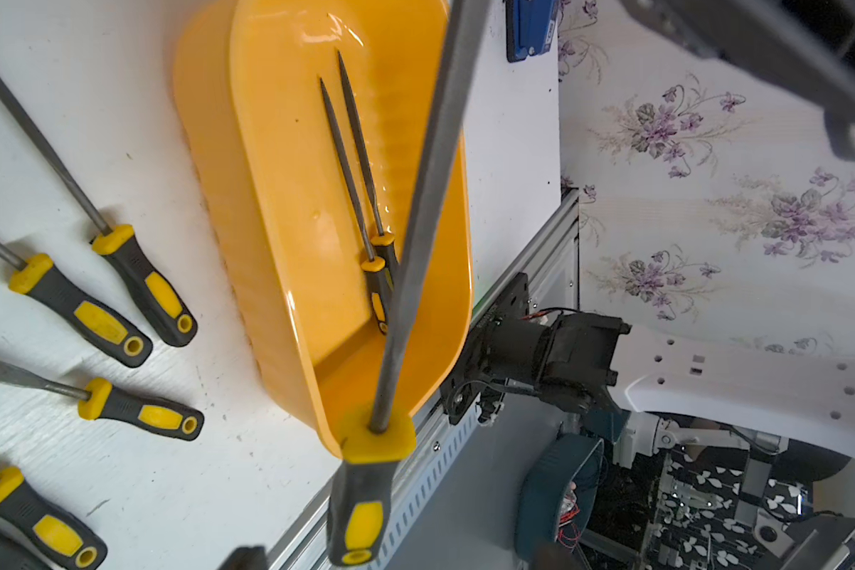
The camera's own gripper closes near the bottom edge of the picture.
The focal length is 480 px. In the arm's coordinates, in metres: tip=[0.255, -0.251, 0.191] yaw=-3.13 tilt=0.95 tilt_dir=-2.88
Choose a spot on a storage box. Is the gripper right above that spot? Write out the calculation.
Storage box: pixel (314, 2)
Going straight down, the gripper lands at: (50, 352)
Gap right in the image ≈ 0.151 m
Gap up in the image ≈ 0.152 m
Image right, in the arm's axes = (cos(yaw), sin(yaw)) = (cos(-3.13), sin(-3.13)) = (-1.000, -0.012)
Image up, in the arm's axes = (-sin(yaw), cos(yaw)) = (0.012, -1.000)
Move = gap right * image right + gap up * image up = 0.151 * (-1.000, -0.012) + 0.152 * (0.012, -1.000) = (-0.149, -0.154) m
Target = tip + move = (0.255, -0.251) + (-0.149, -0.154) = (0.106, -0.405) m
Length of the move = sqrt((-0.149)^2 + (-0.154)^2) = 0.214 m
Lined up (within 0.02 m)? 0.214 >= 0.02, so no
